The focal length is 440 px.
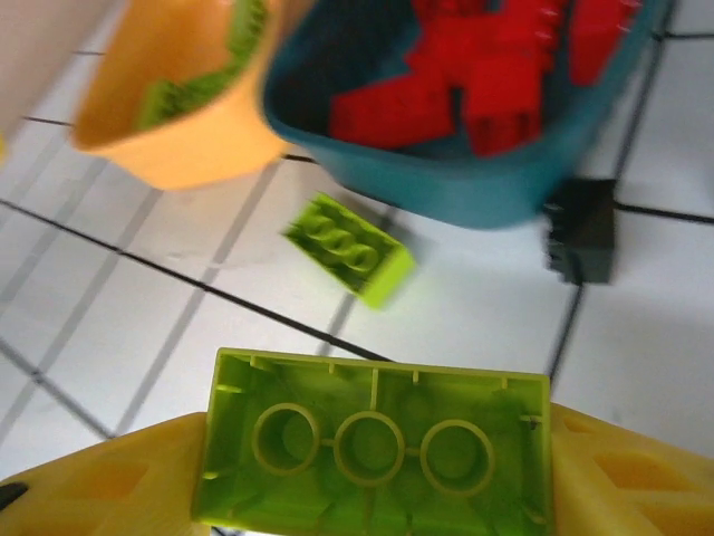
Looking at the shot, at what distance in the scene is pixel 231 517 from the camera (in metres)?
0.080

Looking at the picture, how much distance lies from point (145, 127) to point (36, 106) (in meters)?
0.312

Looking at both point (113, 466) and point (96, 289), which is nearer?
point (113, 466)

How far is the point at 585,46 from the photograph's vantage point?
200 millimetres

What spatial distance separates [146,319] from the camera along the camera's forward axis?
11.01 inches

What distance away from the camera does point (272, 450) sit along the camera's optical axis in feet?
0.276

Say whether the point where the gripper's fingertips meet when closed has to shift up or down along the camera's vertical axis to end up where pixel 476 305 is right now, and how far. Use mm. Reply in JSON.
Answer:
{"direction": "up", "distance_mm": 20}

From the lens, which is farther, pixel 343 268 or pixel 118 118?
pixel 118 118

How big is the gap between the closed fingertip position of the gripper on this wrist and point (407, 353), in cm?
10.9

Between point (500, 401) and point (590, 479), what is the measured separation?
20 mm

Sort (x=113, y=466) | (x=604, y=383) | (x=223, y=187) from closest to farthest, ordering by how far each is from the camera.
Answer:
(x=113, y=466) < (x=604, y=383) < (x=223, y=187)

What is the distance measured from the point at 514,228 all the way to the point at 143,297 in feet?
0.768

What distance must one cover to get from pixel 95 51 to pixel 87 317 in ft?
1.237

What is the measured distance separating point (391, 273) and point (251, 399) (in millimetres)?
121

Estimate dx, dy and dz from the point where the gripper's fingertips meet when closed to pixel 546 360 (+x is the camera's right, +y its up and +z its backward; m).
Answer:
(0.074, -0.001, -0.082)

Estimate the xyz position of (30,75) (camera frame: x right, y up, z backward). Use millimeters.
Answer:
(-413, 250, -553)

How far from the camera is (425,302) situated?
207mm

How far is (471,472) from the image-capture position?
79 millimetres

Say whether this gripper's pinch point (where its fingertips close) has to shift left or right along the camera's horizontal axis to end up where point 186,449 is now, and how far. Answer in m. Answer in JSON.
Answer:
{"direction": "left", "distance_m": 0.033}

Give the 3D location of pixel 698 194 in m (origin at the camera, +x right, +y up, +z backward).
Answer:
(0.140, 0.032, -0.179)

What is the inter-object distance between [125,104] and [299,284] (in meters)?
0.214

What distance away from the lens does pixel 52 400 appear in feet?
0.927

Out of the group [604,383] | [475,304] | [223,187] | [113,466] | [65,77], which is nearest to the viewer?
[113,466]

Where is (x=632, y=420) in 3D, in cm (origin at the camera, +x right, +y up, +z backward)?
(9.8, -5.3, -15.5)

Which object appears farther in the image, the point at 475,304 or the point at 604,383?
the point at 475,304

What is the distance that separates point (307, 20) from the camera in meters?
0.232

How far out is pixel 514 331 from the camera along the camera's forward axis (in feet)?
0.607
